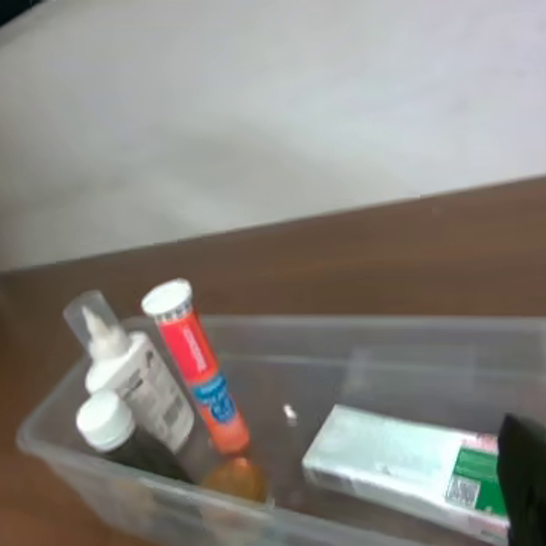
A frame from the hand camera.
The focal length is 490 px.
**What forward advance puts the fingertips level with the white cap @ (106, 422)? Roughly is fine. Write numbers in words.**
one hundred forty-eight millimetres

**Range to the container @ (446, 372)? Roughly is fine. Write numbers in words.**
two hundred eighty-seven millimetres

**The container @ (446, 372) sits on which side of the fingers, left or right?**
right

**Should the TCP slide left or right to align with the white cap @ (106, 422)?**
left

